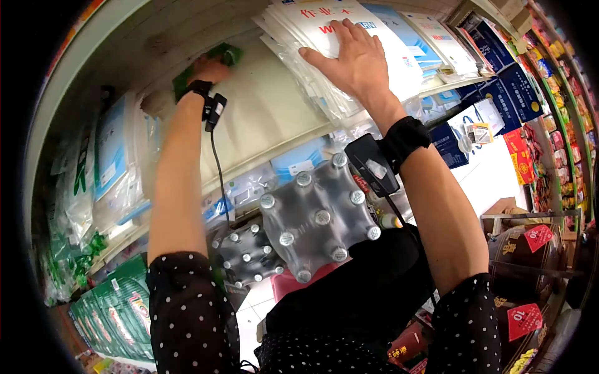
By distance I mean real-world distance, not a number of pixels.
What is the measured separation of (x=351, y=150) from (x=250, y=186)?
0.464 meters

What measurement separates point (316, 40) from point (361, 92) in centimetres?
11.4

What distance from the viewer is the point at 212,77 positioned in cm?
32.4

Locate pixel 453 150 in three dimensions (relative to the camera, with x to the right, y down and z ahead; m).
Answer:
(0.495, -0.143, 0.567)

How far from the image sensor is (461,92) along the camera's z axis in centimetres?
81.5

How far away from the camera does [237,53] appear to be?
334 mm

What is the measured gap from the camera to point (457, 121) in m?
0.550

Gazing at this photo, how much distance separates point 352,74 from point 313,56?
58 millimetres

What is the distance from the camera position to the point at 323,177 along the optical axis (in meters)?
0.347

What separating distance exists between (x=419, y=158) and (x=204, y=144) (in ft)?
1.201

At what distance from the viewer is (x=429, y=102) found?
0.726 meters

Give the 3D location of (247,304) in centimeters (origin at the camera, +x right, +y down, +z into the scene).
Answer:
(-33.5, 54.5, 74.7)

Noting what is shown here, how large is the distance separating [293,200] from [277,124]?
0.152m

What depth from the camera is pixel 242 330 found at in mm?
700

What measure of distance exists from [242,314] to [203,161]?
0.784 metres

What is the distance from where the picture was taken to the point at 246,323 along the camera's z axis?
0.711 metres

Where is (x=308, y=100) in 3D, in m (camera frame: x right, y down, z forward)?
(-0.019, -0.182, 0.362)

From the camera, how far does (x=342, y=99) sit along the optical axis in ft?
0.779
